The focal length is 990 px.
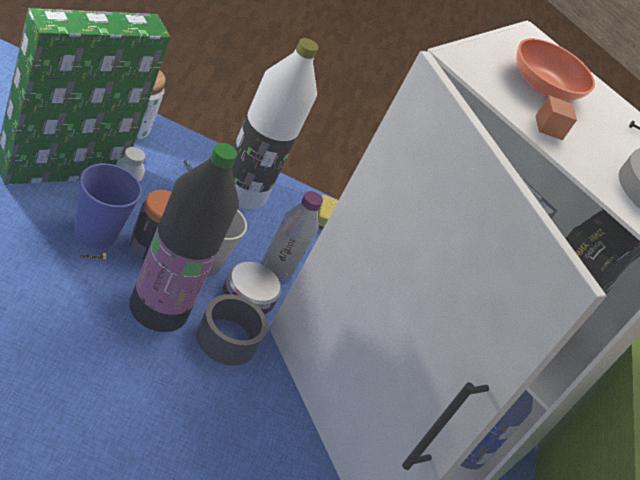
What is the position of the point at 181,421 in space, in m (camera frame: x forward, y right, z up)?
(1.313, -0.184, -0.241)

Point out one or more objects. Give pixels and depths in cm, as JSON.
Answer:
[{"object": "box", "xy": [78, 92], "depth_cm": 141.4}, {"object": "bottle", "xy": [293, 237], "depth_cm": 149.2}]

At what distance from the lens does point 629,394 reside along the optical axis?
130.8cm

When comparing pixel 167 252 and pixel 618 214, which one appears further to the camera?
pixel 167 252

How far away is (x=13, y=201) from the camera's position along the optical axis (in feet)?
4.825

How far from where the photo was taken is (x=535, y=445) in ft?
4.962

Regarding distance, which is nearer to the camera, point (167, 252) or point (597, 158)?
point (597, 158)

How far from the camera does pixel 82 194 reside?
140.3 cm

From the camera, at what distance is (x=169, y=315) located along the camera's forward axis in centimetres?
138.2

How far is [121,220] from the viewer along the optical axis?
1431mm

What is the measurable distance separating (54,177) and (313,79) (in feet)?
1.396

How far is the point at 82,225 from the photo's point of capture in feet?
4.724

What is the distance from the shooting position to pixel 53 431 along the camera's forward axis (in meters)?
1.230

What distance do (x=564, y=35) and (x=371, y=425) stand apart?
139.73 inches

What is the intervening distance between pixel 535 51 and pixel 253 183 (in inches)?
22.06

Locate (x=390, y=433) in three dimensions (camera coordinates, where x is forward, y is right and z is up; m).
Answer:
(1.241, 0.088, -0.242)

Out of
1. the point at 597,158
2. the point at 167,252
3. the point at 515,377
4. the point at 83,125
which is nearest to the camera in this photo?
the point at 515,377

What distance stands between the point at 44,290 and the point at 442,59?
2.087 feet
